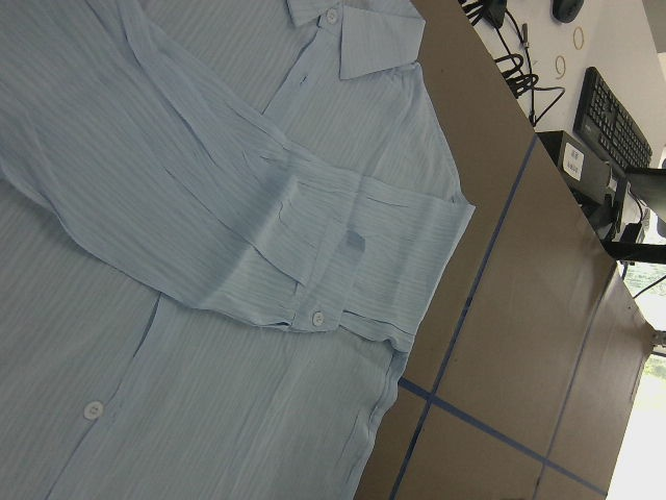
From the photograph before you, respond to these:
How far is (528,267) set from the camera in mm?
728

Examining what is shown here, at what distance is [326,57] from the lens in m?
0.43

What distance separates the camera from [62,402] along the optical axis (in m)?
0.32

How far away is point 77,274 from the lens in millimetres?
314

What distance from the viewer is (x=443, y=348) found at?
1.989 feet

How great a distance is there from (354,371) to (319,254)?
0.441 ft

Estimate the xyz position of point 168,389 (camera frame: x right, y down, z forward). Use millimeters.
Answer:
(-124, 102, 364)

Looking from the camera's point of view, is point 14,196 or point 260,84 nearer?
point 14,196

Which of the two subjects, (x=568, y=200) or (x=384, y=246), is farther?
(x=568, y=200)

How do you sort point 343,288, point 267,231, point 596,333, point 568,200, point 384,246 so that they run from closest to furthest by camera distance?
1. point 267,231
2. point 343,288
3. point 384,246
4. point 568,200
5. point 596,333

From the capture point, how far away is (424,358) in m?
0.58

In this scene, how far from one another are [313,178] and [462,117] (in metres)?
0.24

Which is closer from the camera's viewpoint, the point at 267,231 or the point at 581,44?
the point at 267,231

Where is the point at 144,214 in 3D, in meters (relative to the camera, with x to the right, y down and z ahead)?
(-0.132, -0.027, 0.339)

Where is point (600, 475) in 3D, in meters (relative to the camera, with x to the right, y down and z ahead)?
(0.594, 0.494, 1.070)

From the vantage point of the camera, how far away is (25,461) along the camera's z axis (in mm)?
304

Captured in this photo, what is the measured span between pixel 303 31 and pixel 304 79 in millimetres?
39

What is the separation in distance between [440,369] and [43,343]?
447 millimetres

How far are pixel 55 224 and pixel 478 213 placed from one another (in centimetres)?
48.4

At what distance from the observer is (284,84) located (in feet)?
1.33

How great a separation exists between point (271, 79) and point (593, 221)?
34.91 inches

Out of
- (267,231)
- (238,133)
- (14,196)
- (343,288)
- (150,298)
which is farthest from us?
(343,288)

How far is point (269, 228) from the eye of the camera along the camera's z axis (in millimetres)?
408
